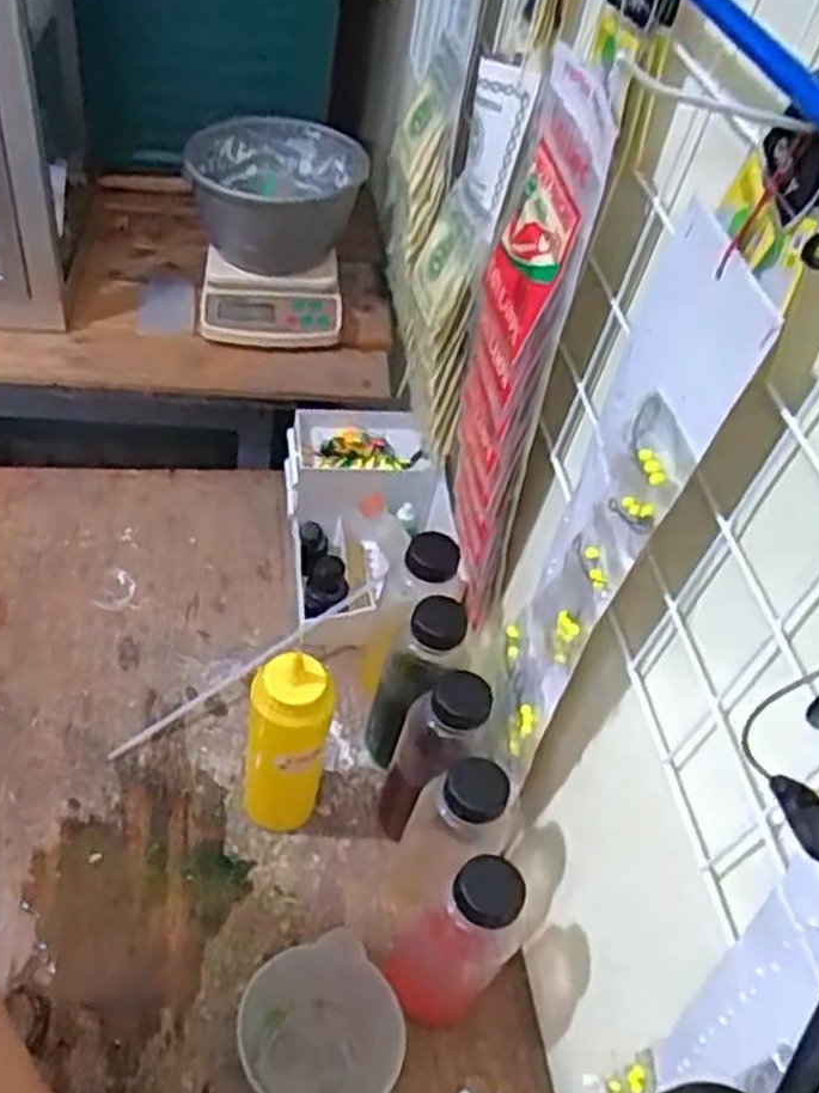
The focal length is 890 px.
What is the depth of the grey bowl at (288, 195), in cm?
101.5
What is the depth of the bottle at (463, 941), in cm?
58.7
